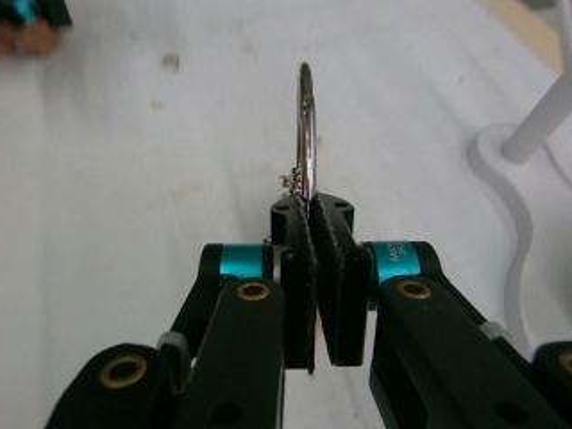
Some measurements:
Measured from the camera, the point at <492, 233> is 27.1 centimetres away.
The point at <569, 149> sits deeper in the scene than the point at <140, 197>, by 4.8 centimetres.
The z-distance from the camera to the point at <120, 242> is 24.7 centimetres.
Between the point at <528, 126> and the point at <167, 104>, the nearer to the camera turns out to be the point at <528, 126>.
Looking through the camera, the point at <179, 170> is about 28.0 centimetres away.
